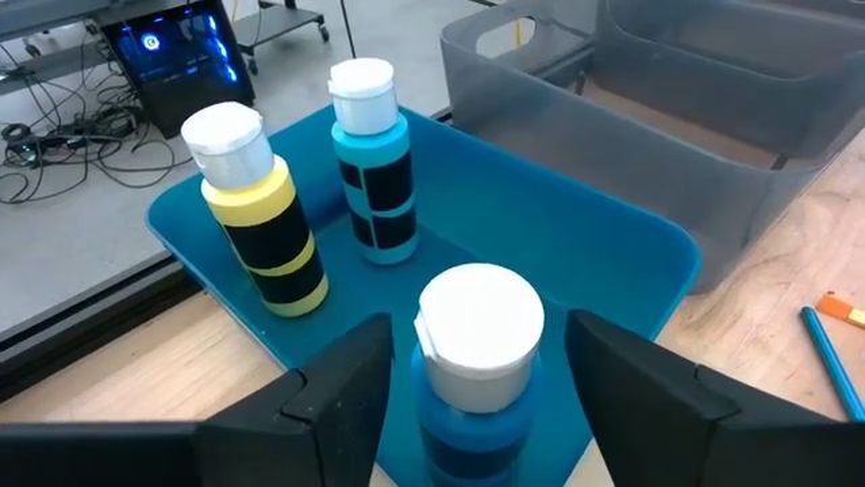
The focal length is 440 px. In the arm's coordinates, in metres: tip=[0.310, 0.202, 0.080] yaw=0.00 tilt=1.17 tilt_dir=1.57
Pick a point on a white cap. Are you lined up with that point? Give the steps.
White cap: pixel (476, 351)
Going straight down, the gripper lands at: (476, 324)
Gap right in the picture ≈ -0.002 m
Gap up in the picture ≈ -0.019 m
Picture right, in the arm's axes = (cos(yaw), sin(yaw)) = (cos(0.00), sin(0.00)) = (1.000, 0.000)
Picture up, in the arm's axes = (-sin(yaw), cos(yaw)) = (0.000, 1.000)
Move = gap right · picture right + gap up · picture up = -0.002 · (1.000, 0.000) + (-0.019) · (0.000, 1.000) = (-0.002, -0.019) m
Target = tip + move = (0.310, 0.202) + (-0.002, -0.019) = (0.308, 0.183) m
Distance to move = √((-0.002)² + (-0.019)²) = 0.019 m
Lined up (within 0.02 m)? 0.019 < 0.02, so yes
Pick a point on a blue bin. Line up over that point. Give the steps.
Blue bin: pixel (595, 257)
Going straight down, the gripper lands at: (476, 324)
Gap right in the picture ≈ 0.057 m
Gap up in the picture ≈ 0.066 m
Picture right, in the arm's axes = (cos(yaw), sin(yaw)) = (cos(0.00), sin(0.00)) = (1.000, 0.000)
Picture up, in the arm's axes = (-sin(yaw), cos(yaw)) = (0.000, 1.000)
Move = gap right · picture right + gap up · picture up = 0.057 · (1.000, 0.000) + 0.066 · (0.000, 1.000) = (0.057, 0.066) m
Target = tip + move = (0.310, 0.202) + (0.057, 0.066) = (0.367, 0.268) m
Distance to move = √(0.057² + 0.066²) = 0.087 m
Lined up before moving (within 0.02 m)? 0.087 ≥ 0.02, so no
